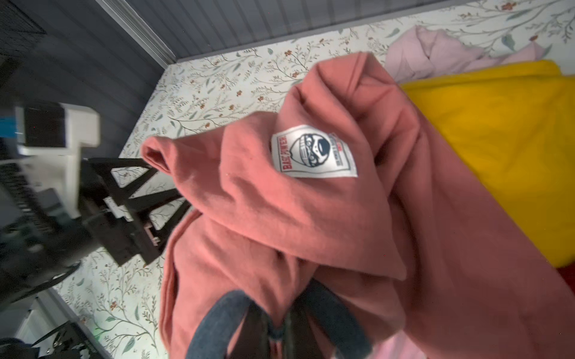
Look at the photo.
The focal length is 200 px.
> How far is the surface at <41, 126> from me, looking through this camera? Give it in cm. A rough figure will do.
15 cm
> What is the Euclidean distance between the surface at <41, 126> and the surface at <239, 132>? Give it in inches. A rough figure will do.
6 in
